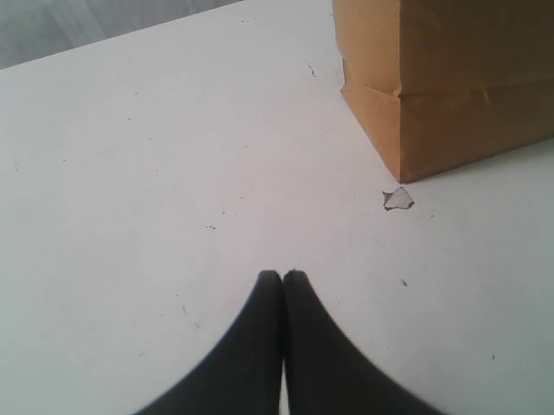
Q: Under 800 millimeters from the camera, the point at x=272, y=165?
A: Yes.
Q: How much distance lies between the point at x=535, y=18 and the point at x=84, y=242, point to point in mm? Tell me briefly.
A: I get 339 millimeters.
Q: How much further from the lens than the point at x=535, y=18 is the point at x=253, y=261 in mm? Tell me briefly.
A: I'd say 63 millimeters.
